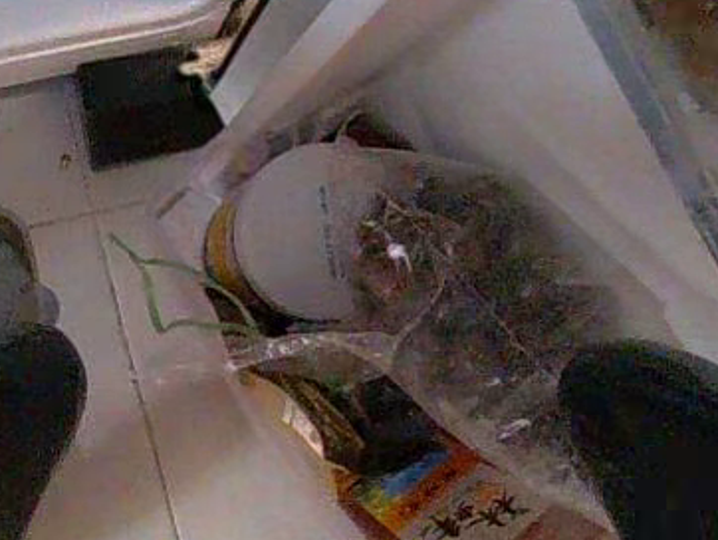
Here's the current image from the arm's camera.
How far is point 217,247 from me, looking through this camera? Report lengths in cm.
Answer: 38.7
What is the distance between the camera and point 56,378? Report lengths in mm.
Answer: 97
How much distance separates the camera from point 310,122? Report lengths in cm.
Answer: 40.5
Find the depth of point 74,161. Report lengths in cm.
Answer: 52.4
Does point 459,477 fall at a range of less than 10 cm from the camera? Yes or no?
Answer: No
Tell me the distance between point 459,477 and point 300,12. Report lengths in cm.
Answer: 21.6
